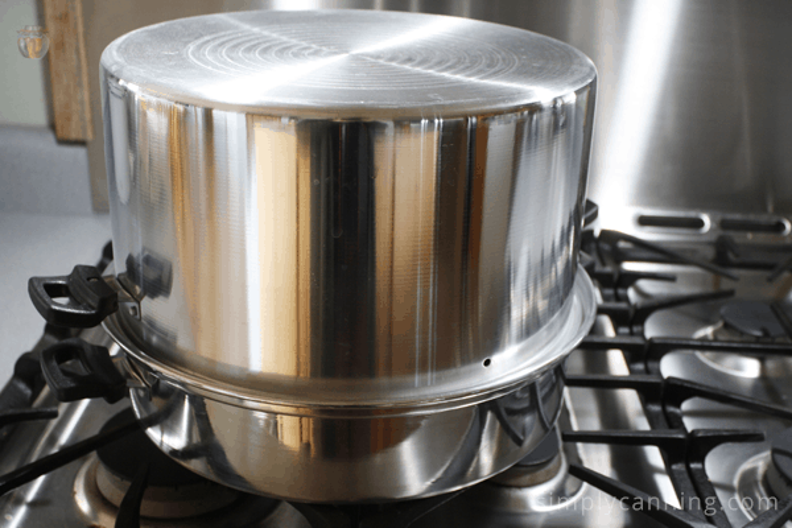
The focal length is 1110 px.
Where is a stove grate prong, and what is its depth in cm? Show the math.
Location: (673, 256)
Endpoints: (597, 238), (738, 277)
Size in pixels = sqrt((738 - 597)^2 + (277 - 238)^2) = 146 px
True size ≈ 11.0 cm
Distance from the camera = focal length * true size / size in pixels = 1110 * 11.0 / 146 = 83.6 cm
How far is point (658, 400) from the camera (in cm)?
65.4
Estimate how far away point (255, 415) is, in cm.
50.4
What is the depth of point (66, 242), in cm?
82.2
